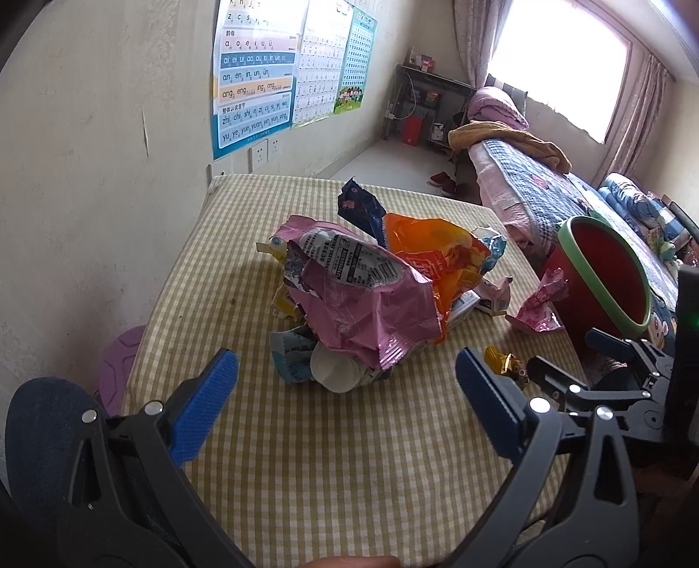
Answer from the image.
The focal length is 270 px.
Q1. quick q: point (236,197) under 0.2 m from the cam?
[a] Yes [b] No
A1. b

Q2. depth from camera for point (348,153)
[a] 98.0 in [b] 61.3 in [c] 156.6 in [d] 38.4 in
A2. b

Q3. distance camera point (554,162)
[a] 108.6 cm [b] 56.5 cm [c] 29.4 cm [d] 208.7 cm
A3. a

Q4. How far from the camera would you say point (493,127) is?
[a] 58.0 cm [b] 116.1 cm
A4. b

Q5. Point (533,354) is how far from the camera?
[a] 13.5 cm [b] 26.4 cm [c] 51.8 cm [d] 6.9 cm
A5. b

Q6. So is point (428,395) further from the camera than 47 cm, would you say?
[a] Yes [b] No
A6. b

